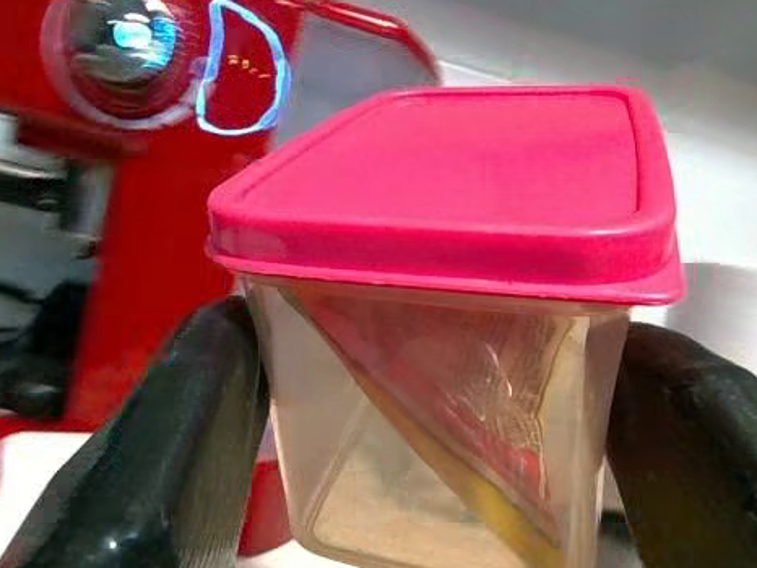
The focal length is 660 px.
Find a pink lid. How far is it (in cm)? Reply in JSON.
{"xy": [523, 192], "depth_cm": 8.5}
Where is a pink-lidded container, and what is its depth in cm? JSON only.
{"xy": [444, 252], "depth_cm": 7.7}
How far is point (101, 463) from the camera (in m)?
0.06
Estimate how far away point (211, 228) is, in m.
0.09
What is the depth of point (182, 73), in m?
0.30
